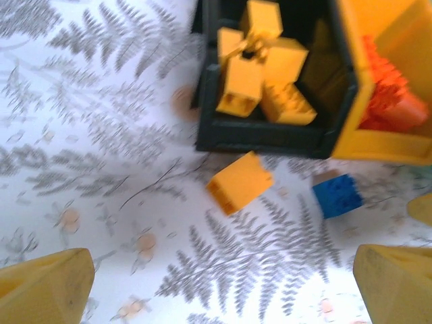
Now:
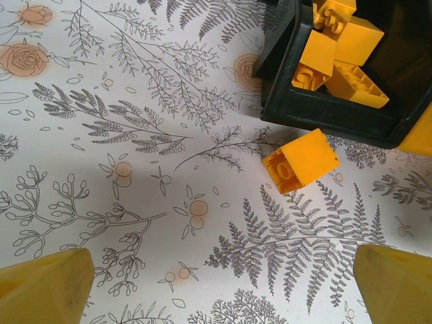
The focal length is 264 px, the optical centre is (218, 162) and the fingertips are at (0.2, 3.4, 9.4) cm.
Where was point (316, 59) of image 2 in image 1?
[242, 87]
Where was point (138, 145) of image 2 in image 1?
[83, 190]
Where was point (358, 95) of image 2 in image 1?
[285, 115]
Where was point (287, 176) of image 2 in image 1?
[227, 200]
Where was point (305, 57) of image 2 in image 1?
[230, 86]
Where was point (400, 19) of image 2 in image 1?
[325, 34]
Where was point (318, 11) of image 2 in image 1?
[246, 37]
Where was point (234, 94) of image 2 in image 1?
[174, 126]
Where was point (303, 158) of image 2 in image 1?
[236, 183]
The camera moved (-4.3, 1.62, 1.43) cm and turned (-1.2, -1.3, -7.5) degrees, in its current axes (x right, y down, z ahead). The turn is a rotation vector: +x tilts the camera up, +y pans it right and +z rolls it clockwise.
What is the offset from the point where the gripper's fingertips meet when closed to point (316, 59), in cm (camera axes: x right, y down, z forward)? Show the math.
In image 1: (242, 87)
Lens distortion: small
Corrected for the turn = (242, 87) rotated by (1.2, 1.3, 7.5) degrees = (258, 85)
Disparity in x = 258 - 316 = -58 px
Pixels from centre = 258 - 218 = 40 px
Depth = (focal length * move right - pixels from centre * move ahead) / disparity = (264 * (-4.3) - 40 * 1.43) / (-58) = (-1135.2 - 57.2) / (-58) = -1192.4 / (-58) = 20.6 cm
Right of the camera = (x - centre x) * depth / focal length = (316 - 218) * 20.6 / 264 = 7.6 cm
Down from the camera = (y - centre y) * depth / focal length = (59 - 162) * 20.6 / 264 = -8.0 cm
From the fingertips = (right, down, depth) - fingertips = (7.6, -8.0, 20.6) - (0.2, 3.4, 9.4) = (7.4, -11.4, 11.2) cm
Would the fingertips close on that exact spot? no
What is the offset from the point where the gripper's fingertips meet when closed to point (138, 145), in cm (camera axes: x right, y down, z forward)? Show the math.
In image 1: (83, 190)
Lens distortion: small
Corrected for the turn = (83, 190) rotated by (1.2, 1.3, 7.5) degrees = (89, 167)
Disparity in x = 89 - 138 = -49 px
Pixels from centre = 89 - 218 = -129 px
Depth = (focal length * move right - pixels from centre * move ahead) / disparity = (264 * (-4.3) - (-129) * 1.43) / (-49) = (-1135.2 - (-184.47)) / (-49) = -950.73 / (-49) = 19.4 cm
Right of the camera = (x - centre x) * depth / focal length = (138 - 218) * 19.4 / 264 = -5.9 cm
Down from the camera = (y - centre y) * depth / focal length = (145 - 162) * 19.4 / 264 = -1.2 cm
From the fingertips = (right, down, depth) - fingertips = (-5.9, -1.2, 19.4) - (0.2, 3.4, 9.4) = (-6.1, -4.6, 10.0) cm
Would the fingertips close on that exact spot? no
